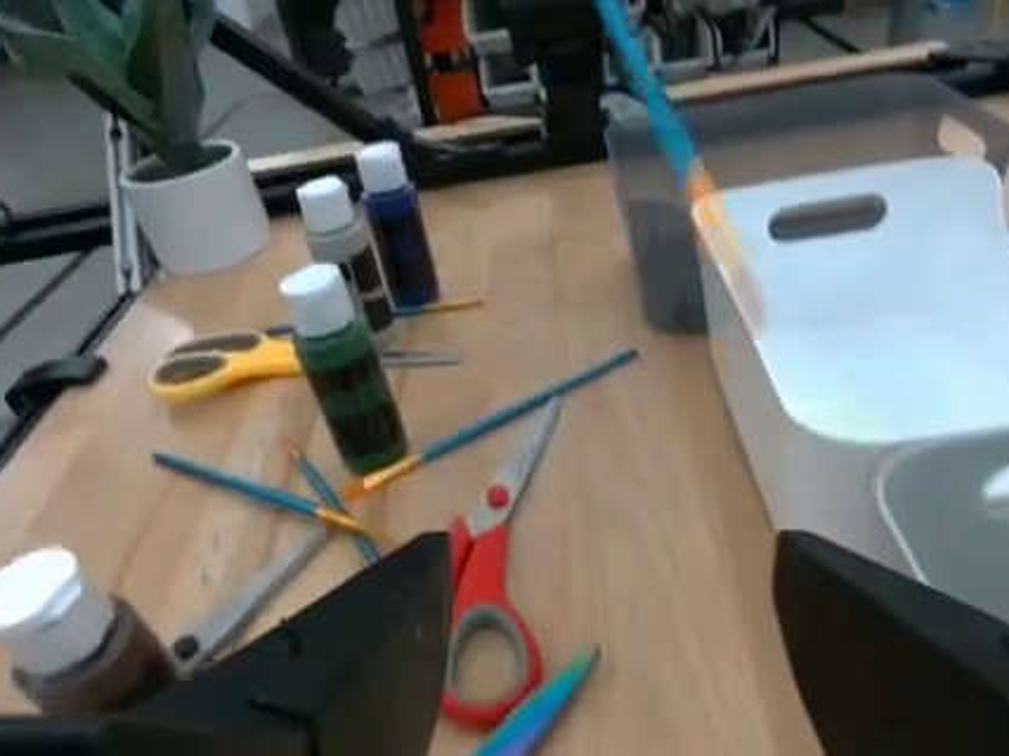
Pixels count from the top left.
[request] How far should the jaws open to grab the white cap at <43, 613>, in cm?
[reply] I'd say 3.3 centimetres.
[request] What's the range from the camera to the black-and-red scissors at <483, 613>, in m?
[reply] Estimated at 0.284 metres.
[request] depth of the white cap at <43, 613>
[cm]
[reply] 19.1 centimetres from the camera.
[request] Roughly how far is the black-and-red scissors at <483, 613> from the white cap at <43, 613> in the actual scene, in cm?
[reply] About 14.2 centimetres, straight-line.
